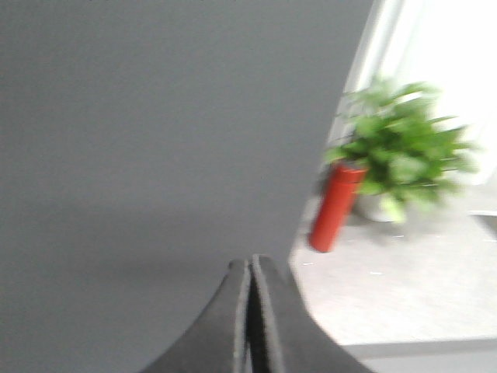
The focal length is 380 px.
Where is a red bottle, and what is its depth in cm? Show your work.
Position in the image: (347, 175)
Edge pixels: (322, 201), (349, 212)
Apparent span = √((349 - 322)² + (212 - 201)²) = 29 px
True span ≈ 6.4 cm
Distance from the camera = focal length · true span / apparent span = 380 · 6.4 / 29 = 83.9 cm
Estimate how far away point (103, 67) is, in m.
0.371
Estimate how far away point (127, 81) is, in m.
0.382
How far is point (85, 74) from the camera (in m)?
0.371
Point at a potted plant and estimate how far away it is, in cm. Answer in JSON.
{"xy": [408, 149], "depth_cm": 91.2}
